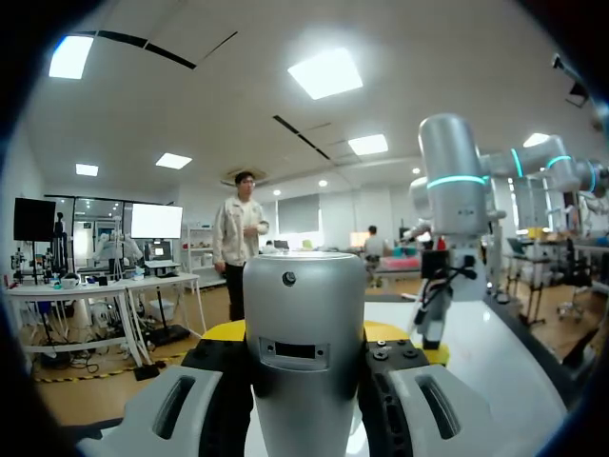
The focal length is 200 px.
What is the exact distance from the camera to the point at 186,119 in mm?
1942

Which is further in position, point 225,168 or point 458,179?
point 225,168

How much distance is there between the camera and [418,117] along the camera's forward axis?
2.191m

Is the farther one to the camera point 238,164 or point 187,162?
point 238,164

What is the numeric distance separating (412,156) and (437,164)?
3.990 m

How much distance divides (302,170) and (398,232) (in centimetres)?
275.0

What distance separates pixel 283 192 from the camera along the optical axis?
5.413 meters

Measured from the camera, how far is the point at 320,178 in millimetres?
4544

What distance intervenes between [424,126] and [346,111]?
2476 mm

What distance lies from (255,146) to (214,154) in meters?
0.790

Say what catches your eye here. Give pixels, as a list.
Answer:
- probe (304, 314)

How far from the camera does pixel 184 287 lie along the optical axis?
4045mm

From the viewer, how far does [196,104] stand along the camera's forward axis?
1718 mm

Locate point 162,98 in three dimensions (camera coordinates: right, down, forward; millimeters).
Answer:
(-1662, -1548, 1409)

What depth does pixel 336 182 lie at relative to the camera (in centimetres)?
484.4

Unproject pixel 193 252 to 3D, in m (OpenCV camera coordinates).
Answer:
(-2.756, 0.414, 4.236)

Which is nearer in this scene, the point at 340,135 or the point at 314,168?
the point at 340,135

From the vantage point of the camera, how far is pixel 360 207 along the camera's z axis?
16.432 feet
